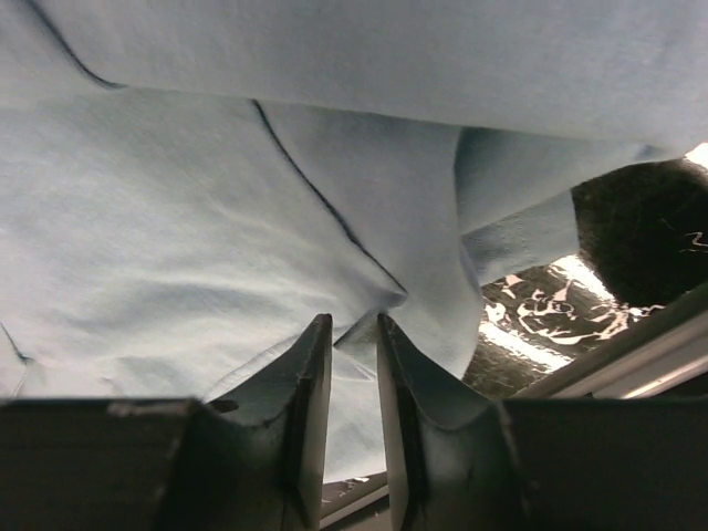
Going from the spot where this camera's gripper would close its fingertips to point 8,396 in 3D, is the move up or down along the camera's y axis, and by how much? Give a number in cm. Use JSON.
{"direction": "down", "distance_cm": 5.9}

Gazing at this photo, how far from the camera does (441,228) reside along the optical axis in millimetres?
121

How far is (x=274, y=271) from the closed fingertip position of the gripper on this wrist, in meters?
0.045

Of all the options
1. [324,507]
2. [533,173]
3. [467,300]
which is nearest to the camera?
[533,173]

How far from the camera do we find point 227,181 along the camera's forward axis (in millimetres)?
149

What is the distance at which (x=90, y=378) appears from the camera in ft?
0.799

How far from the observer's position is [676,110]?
0.084m

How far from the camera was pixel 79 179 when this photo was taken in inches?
6.23

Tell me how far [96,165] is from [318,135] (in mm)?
87

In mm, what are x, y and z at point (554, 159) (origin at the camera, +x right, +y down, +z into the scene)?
(50, -28, 110)

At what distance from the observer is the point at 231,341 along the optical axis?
210 millimetres

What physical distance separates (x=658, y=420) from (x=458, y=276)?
98 mm

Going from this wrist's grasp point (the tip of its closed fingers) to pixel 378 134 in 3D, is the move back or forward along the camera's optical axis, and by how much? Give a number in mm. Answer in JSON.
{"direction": "back", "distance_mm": 34}

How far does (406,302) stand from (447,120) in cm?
6.7

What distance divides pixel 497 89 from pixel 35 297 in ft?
0.710

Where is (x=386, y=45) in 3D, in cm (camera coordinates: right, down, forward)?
(0.6, -4.6, 8.8)

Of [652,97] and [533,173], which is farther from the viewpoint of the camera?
[533,173]

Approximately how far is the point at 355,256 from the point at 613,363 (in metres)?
0.151

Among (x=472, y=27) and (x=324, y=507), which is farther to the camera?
(x=324, y=507)

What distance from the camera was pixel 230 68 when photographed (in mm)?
107

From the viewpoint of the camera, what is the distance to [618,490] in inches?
1.18

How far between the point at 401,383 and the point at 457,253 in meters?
0.045

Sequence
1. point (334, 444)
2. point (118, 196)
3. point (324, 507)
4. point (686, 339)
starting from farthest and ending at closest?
point (324, 507), point (334, 444), point (686, 339), point (118, 196)

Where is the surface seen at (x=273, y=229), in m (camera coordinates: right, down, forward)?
(-0.031, -0.015, 0.157)

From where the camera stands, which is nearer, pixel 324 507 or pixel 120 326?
pixel 120 326

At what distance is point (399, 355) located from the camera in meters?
0.108

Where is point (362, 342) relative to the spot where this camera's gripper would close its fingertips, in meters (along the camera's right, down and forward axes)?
(0.003, 0.008, 0.018)
